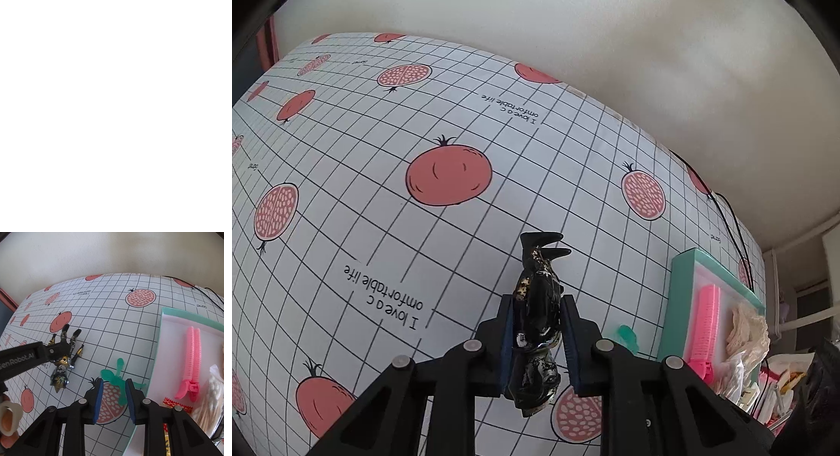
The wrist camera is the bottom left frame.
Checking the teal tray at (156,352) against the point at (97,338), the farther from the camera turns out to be the point at (97,338).
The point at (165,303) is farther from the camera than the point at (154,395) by 0.070 meters.
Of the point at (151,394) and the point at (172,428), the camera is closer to the point at (172,428).
